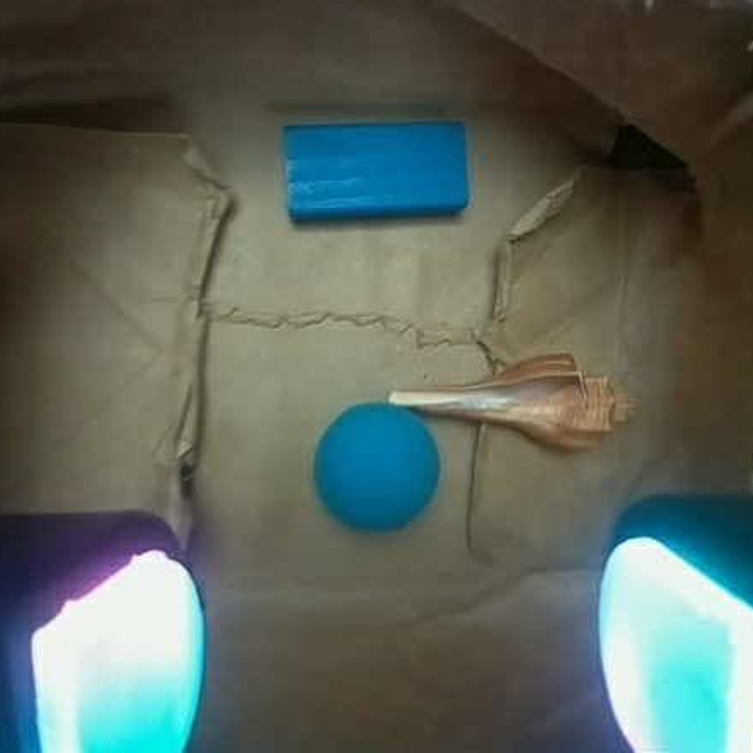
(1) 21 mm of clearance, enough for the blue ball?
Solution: nope
